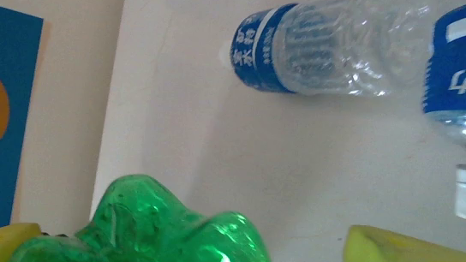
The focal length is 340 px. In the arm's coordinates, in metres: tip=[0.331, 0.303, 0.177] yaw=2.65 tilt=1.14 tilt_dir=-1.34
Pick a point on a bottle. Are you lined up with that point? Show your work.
Bottle: pixel (358, 41)
Where the gripper would land if lowered straight down: (435, 231)
Offset right in the picture ≈ 0.006 m, ignoring height (the point only appears left of the landing spot because of the viewpoint)
Offset up in the picture ≈ 0.093 m
Picture right, in the arm's axes = (cos(yaw), sin(yaw)) = (cos(2.65), sin(2.65)) = (-0.882, 0.472)
Picture up, in the arm's axes = (-sin(yaw), cos(yaw)) = (-0.472, -0.882)
Move = offset right × picture right + offset up × picture up = 0.006 × (-0.882, 0.472) + 0.093 × (-0.472, -0.882) = (-0.049, -0.079) m
Goal = tip + move = (0.331, 0.303) + (-0.049, -0.079) = (0.282, 0.224) m
Distance to move = √((-0.049)² + (-0.079)²) = 0.093 m
Lined up (within 0.02 m)? 0.093 ≥ 0.02, so no
